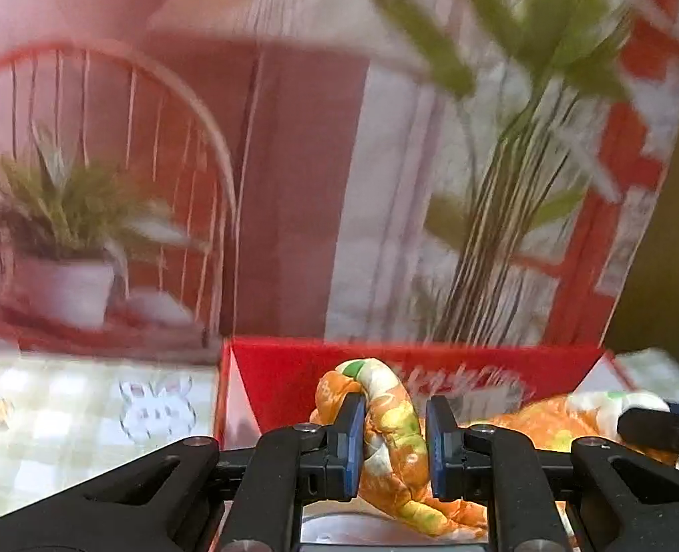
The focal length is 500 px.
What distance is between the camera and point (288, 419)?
0.356m

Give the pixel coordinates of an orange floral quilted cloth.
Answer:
(394, 436)

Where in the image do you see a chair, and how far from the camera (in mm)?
[226,170], 491 mm

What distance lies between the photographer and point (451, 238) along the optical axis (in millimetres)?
540

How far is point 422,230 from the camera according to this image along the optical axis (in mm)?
535

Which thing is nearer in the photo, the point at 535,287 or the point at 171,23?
the point at 171,23

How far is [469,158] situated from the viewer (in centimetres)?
49.7

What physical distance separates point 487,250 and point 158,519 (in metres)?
0.524

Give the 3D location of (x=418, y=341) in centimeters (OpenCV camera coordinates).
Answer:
(9.6, 7.9, 59.9)

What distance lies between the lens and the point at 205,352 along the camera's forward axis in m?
0.592

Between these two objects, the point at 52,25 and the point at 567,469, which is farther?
the point at 52,25

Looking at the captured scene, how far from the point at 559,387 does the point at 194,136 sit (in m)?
0.411

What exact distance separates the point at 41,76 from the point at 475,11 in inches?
17.59

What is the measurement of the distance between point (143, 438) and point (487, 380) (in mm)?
291

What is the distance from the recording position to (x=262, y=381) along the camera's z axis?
0.340m

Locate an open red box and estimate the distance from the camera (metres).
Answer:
(294, 371), 0.339 metres

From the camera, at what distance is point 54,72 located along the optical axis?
0.422 meters

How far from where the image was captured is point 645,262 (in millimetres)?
581

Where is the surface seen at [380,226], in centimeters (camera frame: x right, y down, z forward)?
(4.3, -5.3, 53.0)
